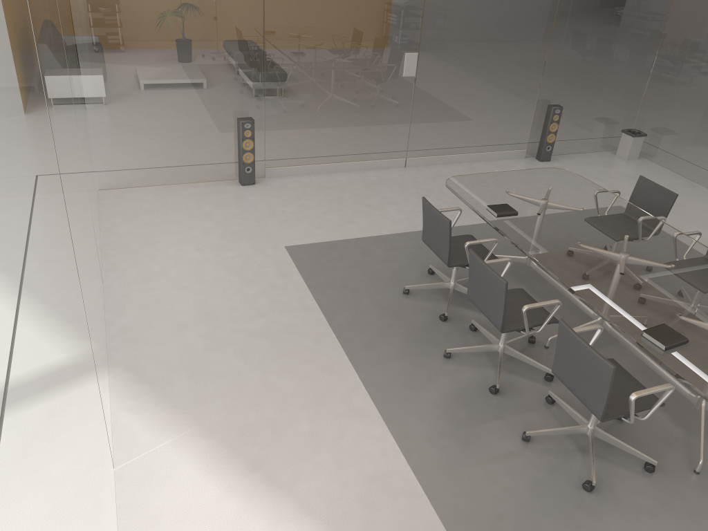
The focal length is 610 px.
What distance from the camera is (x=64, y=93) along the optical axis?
10.7 feet

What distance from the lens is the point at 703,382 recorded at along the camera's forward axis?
305 cm

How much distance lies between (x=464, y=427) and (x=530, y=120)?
5.12m

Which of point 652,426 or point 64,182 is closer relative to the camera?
point 64,182

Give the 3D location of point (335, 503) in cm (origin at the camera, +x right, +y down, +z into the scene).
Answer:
(-9, 122, 314)

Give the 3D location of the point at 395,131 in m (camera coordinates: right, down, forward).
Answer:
(0.47, -1.55, 7.05)

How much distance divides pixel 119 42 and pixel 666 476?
5.49 metres

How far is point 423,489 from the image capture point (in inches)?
128

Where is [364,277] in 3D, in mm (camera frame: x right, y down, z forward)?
(83, 100, 5076)

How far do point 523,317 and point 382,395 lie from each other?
3.27 feet

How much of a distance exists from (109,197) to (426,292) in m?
3.33

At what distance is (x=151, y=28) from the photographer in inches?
222

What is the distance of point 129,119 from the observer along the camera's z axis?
5962 millimetres

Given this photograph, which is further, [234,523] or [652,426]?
[652,426]

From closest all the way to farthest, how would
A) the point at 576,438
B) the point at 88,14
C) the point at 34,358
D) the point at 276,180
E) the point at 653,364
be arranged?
the point at 34,358
the point at 576,438
the point at 653,364
the point at 88,14
the point at 276,180

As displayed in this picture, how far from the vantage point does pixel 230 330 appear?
4.33m

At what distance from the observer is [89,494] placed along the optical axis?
1.95 metres

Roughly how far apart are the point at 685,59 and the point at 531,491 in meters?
6.43

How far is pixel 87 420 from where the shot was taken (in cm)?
219

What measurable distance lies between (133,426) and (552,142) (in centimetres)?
619

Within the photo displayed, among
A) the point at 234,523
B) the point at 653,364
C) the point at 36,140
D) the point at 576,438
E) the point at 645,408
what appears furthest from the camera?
the point at 653,364

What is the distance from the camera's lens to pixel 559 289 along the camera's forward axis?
4885 mm

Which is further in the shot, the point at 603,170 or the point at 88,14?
the point at 603,170
